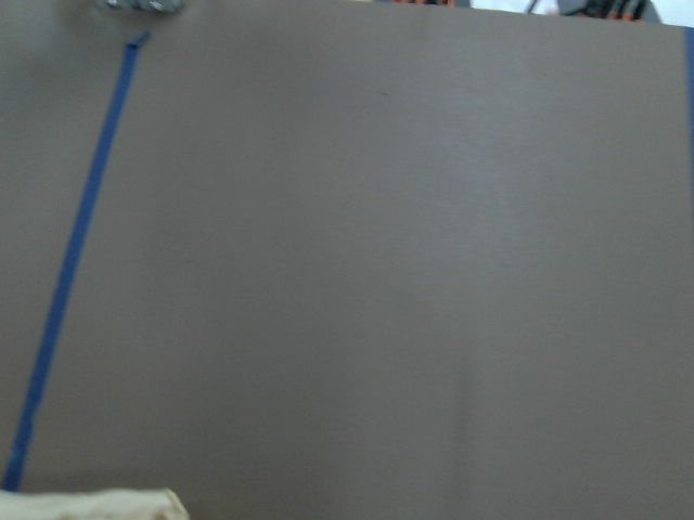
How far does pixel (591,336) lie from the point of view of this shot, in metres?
0.303 m
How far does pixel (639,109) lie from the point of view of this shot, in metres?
0.347 m
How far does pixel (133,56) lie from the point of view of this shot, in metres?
0.362 m
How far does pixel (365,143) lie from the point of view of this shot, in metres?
0.341 m
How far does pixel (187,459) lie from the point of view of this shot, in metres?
0.285 m
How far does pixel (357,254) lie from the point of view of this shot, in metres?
0.319 m
